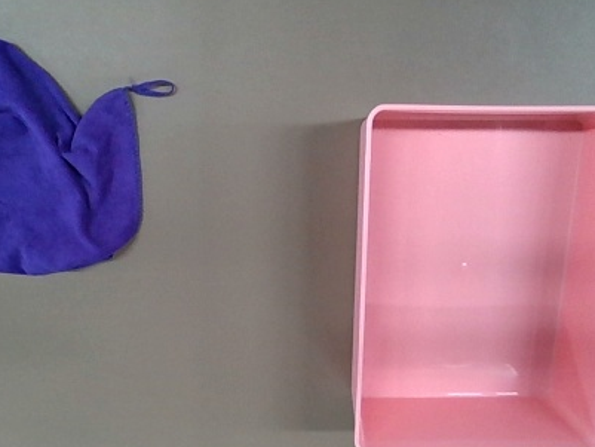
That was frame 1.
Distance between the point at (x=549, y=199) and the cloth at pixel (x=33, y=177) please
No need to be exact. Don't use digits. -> Fifty-two centimetres
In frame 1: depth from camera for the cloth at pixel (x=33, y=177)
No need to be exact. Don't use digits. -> Fifty-seven centimetres
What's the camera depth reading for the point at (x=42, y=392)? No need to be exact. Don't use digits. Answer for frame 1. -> Sixty-one centimetres
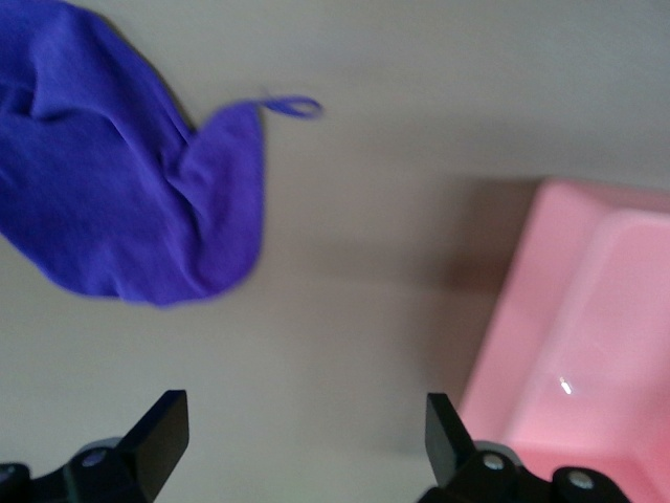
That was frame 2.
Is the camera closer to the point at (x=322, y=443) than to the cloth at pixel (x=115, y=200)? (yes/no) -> No
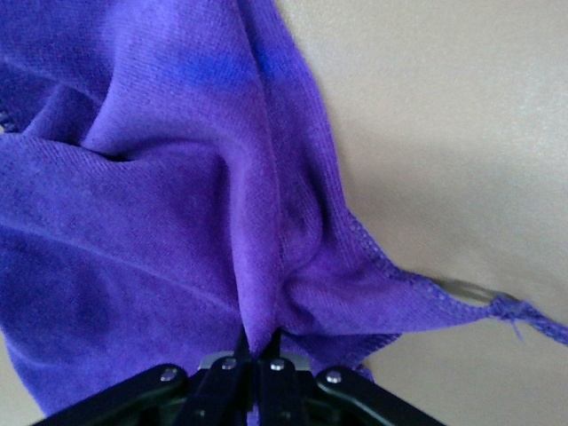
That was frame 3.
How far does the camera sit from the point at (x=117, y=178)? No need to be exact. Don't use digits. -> Thirteen centimetres
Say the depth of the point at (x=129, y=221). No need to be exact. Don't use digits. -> Thirteen centimetres
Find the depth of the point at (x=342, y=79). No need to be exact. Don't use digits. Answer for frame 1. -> Fifty-seven centimetres
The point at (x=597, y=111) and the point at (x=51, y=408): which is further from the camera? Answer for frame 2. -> The point at (x=51, y=408)
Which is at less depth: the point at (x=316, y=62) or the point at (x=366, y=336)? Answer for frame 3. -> The point at (x=316, y=62)
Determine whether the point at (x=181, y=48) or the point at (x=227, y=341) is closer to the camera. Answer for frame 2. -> The point at (x=181, y=48)
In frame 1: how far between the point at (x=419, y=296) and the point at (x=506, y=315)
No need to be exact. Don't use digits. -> Ten centimetres
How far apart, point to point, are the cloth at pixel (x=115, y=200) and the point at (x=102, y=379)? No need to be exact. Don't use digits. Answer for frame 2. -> Twenty-one centimetres
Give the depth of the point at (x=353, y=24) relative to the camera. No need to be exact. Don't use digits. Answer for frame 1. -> Fifty-six centimetres
